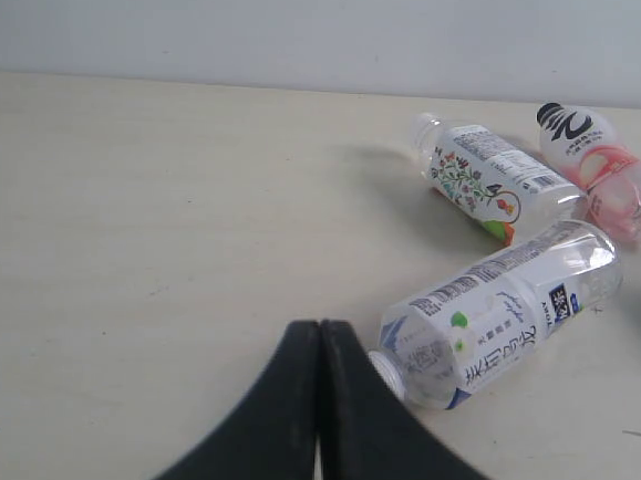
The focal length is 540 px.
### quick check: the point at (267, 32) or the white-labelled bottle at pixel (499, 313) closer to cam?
It looks like the white-labelled bottle at pixel (499, 313) is nearer.

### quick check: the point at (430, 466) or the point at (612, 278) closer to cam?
It looks like the point at (430, 466) is nearer.

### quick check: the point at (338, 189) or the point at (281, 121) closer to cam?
It looks like the point at (338, 189) is nearer.

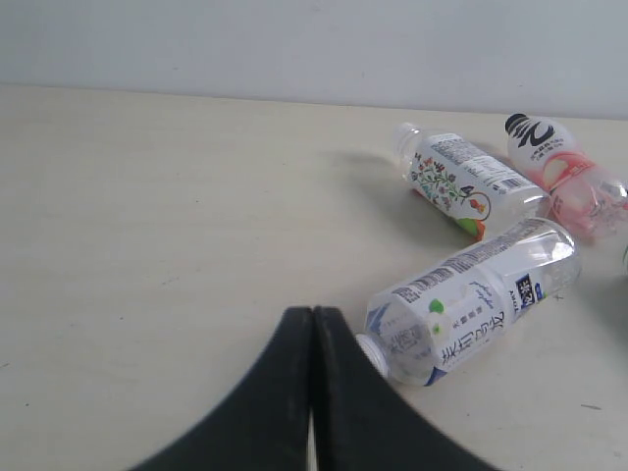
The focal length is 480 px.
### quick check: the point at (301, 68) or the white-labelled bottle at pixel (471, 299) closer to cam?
It looks like the white-labelled bottle at pixel (471, 299) is nearer.

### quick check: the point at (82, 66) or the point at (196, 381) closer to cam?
It looks like the point at (196, 381) is nearer.

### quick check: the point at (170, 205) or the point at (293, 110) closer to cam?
It looks like the point at (170, 205) is nearer.

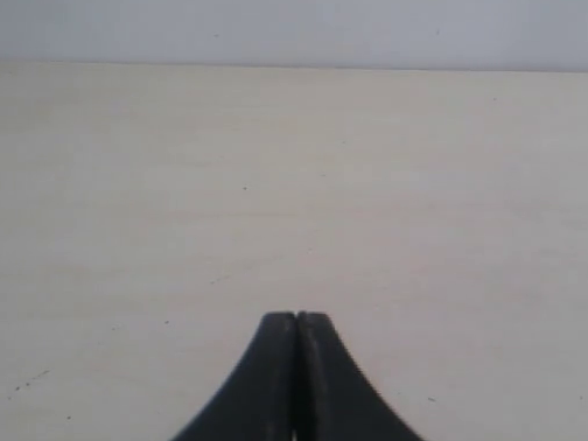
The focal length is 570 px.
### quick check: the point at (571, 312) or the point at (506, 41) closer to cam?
It looks like the point at (571, 312) is nearer.

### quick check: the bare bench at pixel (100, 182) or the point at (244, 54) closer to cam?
It looks like the bare bench at pixel (100, 182) is nearer.

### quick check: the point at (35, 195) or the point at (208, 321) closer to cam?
It looks like the point at (208, 321) is nearer.

